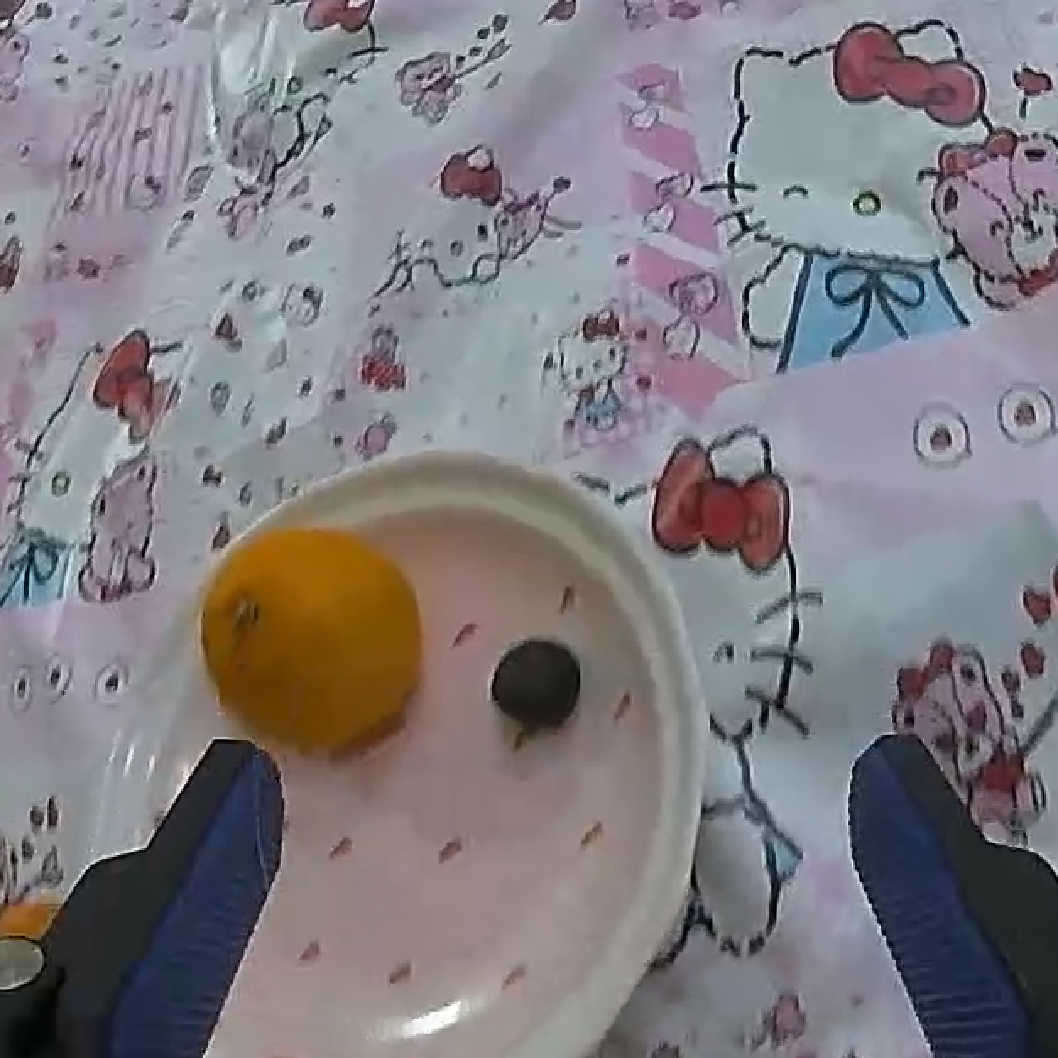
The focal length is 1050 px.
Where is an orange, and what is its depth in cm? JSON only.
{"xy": [311, 619], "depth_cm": 27.0}
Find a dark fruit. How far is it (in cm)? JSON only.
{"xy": [536, 680], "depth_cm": 26.6}
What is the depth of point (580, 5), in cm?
38.2
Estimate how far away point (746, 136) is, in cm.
33.1
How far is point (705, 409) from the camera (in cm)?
28.5
